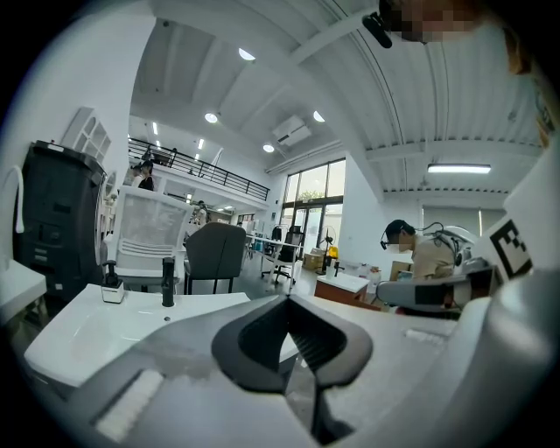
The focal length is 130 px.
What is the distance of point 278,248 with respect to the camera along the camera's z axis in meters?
1.832

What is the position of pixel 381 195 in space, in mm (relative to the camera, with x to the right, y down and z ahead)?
(2542, -748, 2880)

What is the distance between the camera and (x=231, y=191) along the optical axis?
5.665 meters

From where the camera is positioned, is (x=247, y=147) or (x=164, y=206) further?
(x=247, y=147)

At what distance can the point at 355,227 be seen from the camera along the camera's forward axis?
11.683 ft

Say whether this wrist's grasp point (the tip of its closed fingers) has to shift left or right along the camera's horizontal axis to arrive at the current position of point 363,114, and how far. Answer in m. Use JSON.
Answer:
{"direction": "right", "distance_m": 1.058}

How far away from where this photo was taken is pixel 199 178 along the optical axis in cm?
475.0

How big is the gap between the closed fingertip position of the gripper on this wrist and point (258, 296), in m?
1.705

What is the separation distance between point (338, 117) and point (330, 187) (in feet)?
11.628

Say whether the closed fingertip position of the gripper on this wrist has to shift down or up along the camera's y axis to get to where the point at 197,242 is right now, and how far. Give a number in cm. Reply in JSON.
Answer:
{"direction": "down", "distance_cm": 5.8}

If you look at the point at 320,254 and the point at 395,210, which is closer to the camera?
the point at 395,210

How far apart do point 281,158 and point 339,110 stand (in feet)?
18.015

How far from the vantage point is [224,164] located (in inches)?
216.68

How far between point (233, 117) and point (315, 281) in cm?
639.2

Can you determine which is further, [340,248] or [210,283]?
[340,248]

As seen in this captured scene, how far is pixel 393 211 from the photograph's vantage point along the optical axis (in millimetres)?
2882

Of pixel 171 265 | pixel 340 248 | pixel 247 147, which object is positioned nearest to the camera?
pixel 171 265

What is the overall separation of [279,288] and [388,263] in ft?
9.347

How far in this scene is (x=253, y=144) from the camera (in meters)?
5.735

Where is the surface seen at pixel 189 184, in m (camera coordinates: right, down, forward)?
(-3.741, -1.643, 4.585)

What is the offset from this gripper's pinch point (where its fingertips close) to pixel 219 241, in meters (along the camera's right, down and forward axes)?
(-0.412, 0.058, 0.690)

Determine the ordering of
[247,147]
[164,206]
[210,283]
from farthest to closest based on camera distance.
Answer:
[247,147]
[210,283]
[164,206]

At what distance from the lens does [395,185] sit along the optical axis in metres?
2.633

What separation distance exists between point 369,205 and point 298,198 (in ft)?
9.900

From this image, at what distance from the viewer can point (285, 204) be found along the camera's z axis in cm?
617.2

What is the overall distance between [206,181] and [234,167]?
1547mm

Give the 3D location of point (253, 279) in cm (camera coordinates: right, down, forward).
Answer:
(-48.6, 93.7, 212.4)
